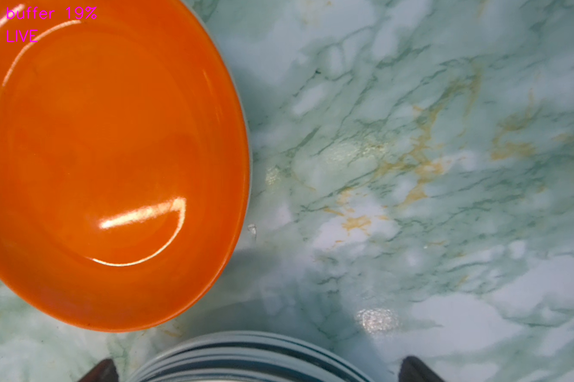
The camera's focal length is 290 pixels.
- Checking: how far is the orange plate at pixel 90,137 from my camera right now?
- 0.140 meters
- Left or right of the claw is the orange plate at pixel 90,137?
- Left
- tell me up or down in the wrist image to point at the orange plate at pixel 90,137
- Up
